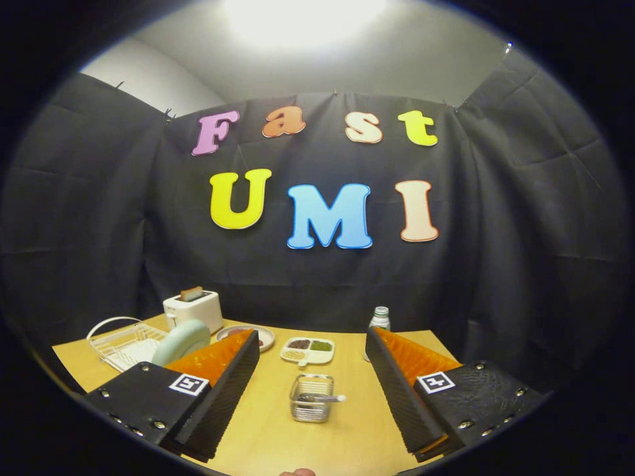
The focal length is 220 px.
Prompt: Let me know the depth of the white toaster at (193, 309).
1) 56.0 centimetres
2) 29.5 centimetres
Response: 1) 56.0 centimetres

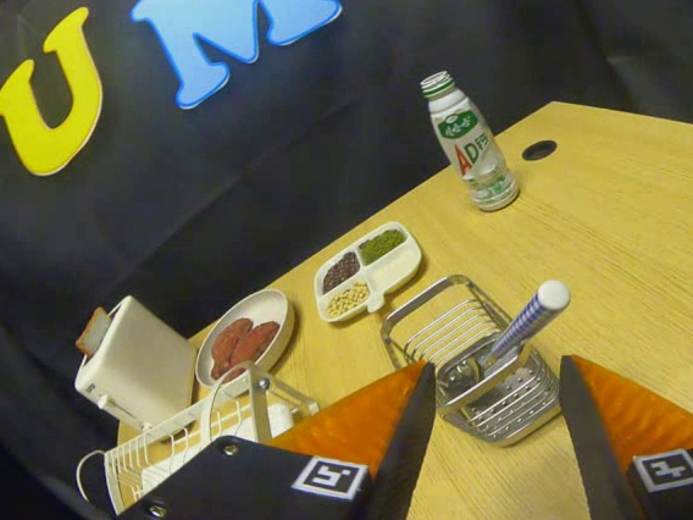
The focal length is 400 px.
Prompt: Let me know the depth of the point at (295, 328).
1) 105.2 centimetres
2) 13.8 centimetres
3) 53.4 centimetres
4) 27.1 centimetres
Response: 3) 53.4 centimetres

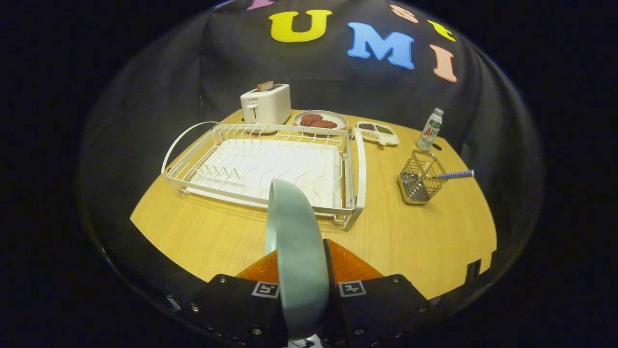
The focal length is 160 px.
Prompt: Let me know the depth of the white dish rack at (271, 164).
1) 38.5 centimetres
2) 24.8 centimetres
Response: 1) 38.5 centimetres

